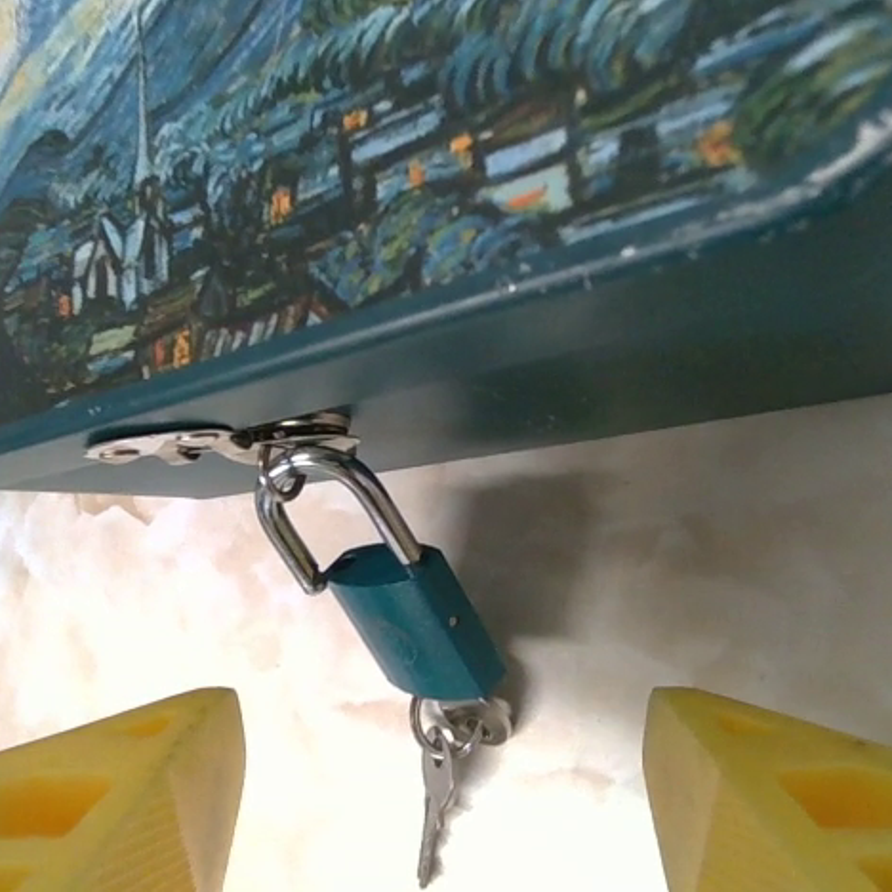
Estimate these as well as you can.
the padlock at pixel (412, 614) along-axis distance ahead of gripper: 2.3 centimeters
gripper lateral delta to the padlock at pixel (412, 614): left 0.5 centimeters
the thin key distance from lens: 13.7 centimeters
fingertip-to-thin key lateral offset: left 0.1 centimeters
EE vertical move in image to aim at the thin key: down
